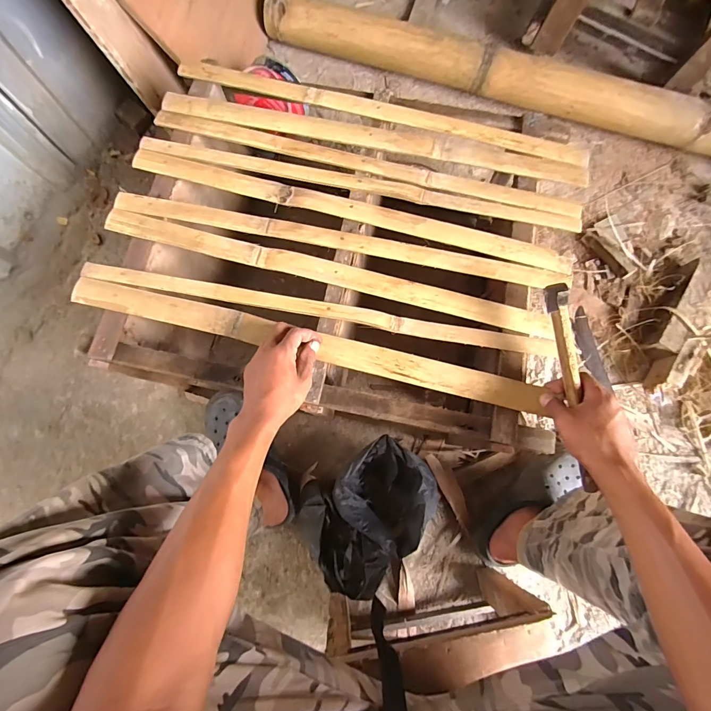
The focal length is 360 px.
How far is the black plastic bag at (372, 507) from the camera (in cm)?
65.3
